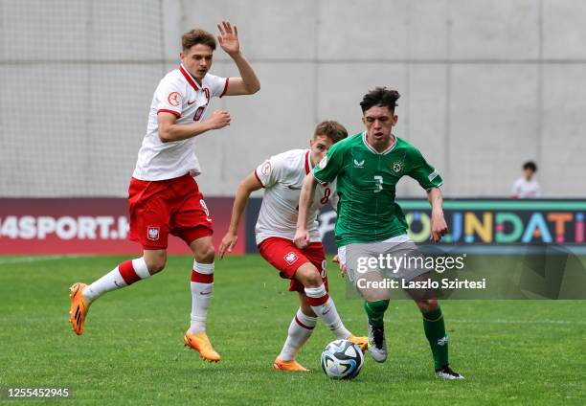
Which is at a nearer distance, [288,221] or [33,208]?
[288,221]

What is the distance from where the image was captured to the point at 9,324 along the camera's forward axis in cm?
2348

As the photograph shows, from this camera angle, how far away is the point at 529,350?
19172 mm

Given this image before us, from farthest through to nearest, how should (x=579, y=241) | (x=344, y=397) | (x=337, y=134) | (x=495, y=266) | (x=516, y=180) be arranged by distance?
(x=516, y=180) → (x=579, y=241) → (x=495, y=266) → (x=337, y=134) → (x=344, y=397)

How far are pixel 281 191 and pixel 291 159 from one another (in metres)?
0.29

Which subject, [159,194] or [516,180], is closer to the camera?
[159,194]

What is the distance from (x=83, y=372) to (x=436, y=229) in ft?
10.1

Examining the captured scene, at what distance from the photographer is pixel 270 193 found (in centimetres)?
1755

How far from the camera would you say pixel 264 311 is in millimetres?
26156

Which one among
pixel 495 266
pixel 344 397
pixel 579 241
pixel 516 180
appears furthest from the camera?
pixel 516 180

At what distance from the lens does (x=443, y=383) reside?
15.3m

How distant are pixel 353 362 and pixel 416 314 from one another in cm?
1023

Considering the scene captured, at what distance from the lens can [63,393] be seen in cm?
1447

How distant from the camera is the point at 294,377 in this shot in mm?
15930

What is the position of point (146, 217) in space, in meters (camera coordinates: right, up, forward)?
(-1.07, -0.11, 17.17)

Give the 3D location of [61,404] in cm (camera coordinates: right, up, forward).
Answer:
(-133, -116, 1362)

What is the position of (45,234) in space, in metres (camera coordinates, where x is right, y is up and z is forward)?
(-4.50, -0.57, 42.97)

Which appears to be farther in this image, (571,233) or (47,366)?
(571,233)

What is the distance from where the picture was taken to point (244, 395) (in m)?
14.3

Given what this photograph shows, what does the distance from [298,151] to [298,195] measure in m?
0.39

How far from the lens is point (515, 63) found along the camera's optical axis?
1961 inches

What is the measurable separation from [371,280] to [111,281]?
2497 millimetres

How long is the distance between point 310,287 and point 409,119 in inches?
1323
